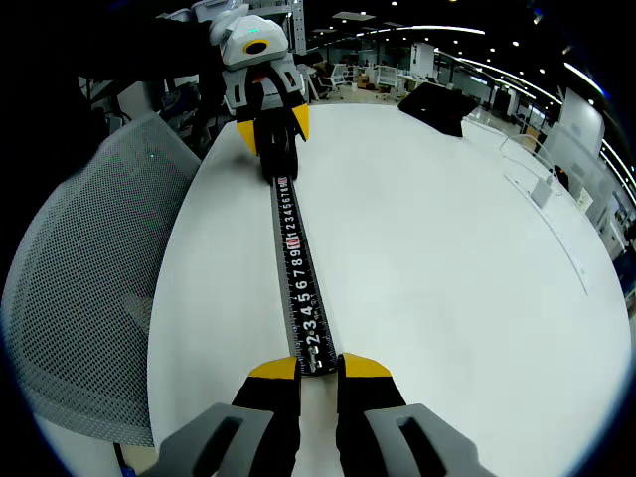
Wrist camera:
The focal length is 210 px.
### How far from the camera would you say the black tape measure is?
roughly 0.129 m

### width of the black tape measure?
roughly 0.026 m

